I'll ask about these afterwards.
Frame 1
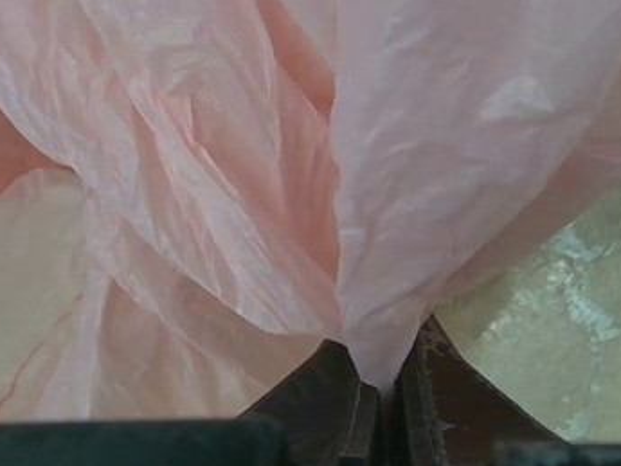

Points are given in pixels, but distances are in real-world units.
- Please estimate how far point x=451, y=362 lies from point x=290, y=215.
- roughly 45 mm
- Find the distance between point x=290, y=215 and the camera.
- roughly 137 mm
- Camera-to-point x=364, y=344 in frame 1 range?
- roughly 110 mm
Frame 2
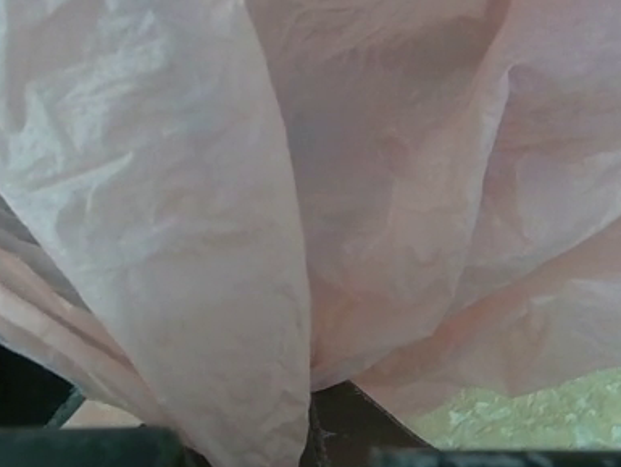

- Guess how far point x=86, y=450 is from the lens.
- roughly 33 mm
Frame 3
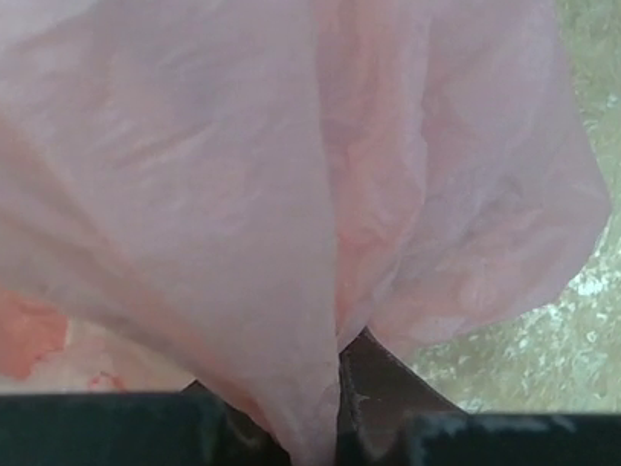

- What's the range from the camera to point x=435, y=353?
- roughly 271 mm
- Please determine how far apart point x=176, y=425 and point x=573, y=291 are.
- roughly 254 mm
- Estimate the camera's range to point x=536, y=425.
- roughly 34 mm
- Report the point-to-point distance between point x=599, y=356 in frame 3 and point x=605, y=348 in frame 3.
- roughly 4 mm
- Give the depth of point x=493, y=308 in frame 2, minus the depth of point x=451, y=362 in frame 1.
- 42 mm
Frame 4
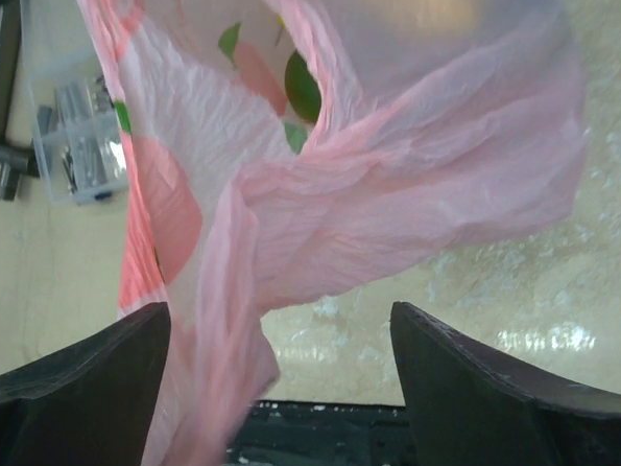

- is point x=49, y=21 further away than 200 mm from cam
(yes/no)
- yes
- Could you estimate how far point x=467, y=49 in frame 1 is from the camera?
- roughly 116 mm
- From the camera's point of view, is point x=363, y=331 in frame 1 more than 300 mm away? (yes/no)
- no
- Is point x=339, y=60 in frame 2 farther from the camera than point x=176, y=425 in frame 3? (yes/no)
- yes
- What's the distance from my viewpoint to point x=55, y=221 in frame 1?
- roughly 224 mm
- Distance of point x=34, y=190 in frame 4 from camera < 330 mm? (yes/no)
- no
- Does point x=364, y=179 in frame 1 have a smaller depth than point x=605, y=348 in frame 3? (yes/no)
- yes
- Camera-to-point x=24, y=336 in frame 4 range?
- roughly 514 mm
